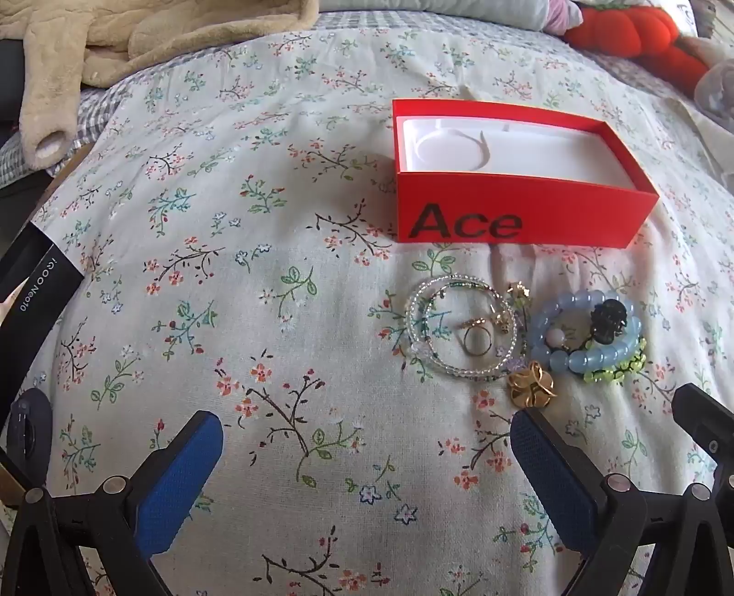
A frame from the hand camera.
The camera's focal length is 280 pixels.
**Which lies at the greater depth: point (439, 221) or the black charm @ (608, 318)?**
point (439, 221)

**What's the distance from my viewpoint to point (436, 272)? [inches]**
about 7.9 in

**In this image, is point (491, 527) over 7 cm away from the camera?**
yes

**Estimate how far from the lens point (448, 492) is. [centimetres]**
about 13.1 cm

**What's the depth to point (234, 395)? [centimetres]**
about 16.0 cm

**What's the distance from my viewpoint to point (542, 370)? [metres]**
about 0.161 m

